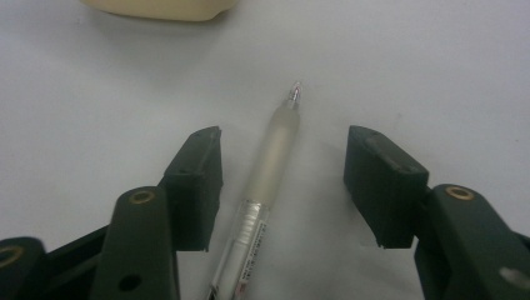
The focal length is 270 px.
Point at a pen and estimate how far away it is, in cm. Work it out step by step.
Location: (236, 265)
Edge pixels: (245, 188), (275, 198)
Apparent span = sqrt((275 - 245)**2 + (198 - 188)**2) = 32 px
Physical span ~ 1.2 cm
Distance = focal length * physical span / apparent span = 270 * 1.2 / 32 = 10.1 cm
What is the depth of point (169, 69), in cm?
12.5
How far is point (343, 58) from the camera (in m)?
0.128
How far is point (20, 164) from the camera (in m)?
0.108
